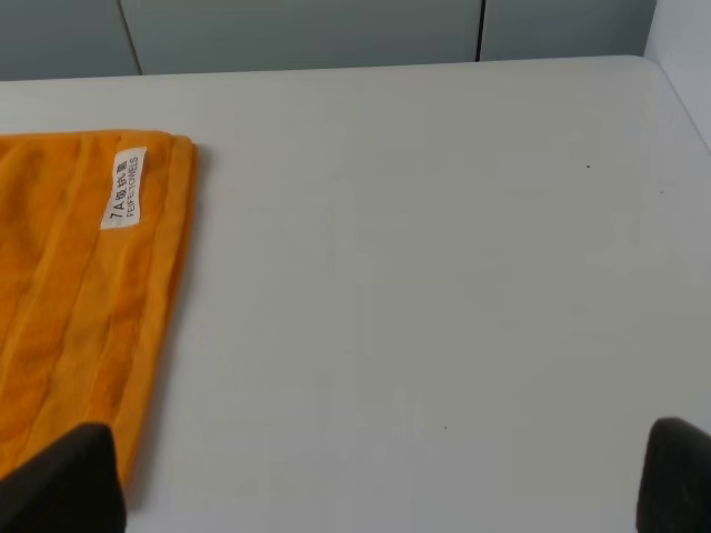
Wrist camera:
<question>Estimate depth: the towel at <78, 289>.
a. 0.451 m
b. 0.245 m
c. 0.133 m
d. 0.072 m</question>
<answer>a</answer>
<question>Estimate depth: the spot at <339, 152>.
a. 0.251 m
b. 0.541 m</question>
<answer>b</answer>
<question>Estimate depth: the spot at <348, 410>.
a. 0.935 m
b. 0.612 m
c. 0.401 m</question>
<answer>c</answer>
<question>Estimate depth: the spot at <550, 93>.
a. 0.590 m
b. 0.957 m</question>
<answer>a</answer>
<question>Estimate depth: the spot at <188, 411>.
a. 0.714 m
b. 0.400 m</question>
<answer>b</answer>
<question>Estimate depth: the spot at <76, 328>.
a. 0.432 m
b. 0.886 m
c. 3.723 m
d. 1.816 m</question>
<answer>a</answer>
